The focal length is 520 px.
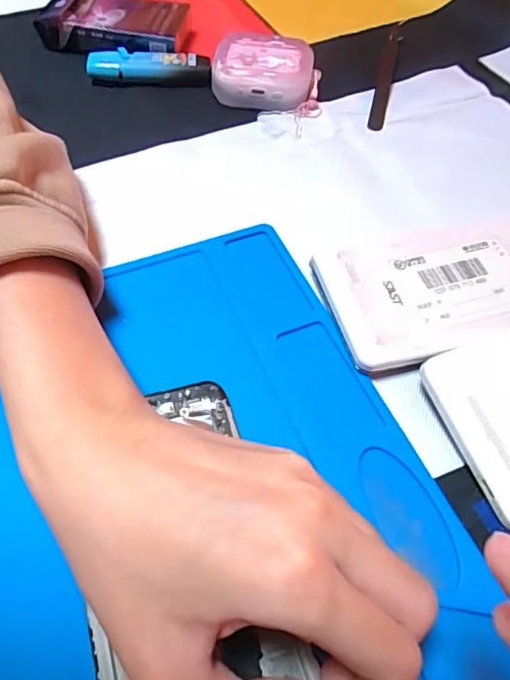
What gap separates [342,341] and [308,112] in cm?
18.5

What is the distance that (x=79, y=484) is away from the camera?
0.517 feet

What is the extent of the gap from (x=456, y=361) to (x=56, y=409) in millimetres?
167

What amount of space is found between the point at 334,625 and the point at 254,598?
2.1 centimetres

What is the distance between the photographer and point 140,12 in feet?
1.20

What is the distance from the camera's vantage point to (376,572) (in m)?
0.15

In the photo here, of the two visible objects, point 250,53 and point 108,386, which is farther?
point 250,53

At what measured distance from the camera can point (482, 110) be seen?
1.191ft

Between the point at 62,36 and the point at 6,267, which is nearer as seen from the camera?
the point at 6,267

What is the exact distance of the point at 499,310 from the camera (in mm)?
254

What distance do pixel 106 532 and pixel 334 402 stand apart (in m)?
0.12

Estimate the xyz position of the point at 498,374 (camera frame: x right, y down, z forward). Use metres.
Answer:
(0.103, 0.015, 0.230)

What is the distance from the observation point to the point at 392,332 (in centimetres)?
23.9

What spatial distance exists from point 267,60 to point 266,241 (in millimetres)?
139

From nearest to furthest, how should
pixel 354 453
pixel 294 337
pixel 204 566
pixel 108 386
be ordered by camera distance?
1. pixel 204 566
2. pixel 108 386
3. pixel 354 453
4. pixel 294 337

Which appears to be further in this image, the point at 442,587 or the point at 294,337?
the point at 294,337

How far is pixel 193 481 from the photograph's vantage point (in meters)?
0.15

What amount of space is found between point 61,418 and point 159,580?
6.0 centimetres

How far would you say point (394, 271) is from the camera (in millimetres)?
260

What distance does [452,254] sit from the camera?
0.27 meters

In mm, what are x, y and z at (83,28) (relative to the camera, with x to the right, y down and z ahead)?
(-121, -218, 356)

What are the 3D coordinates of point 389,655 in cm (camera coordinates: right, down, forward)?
(3.5, 8.3, 14.0)

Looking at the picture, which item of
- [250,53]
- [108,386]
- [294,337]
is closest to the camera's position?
[108,386]
